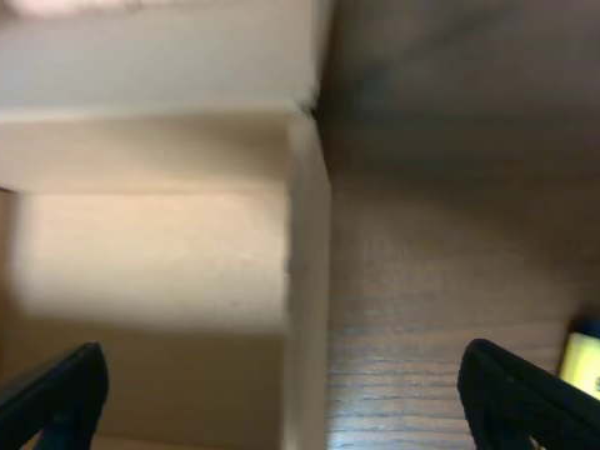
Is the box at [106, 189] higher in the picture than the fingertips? yes
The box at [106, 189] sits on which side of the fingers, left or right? left
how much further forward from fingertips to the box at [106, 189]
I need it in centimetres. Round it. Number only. 14
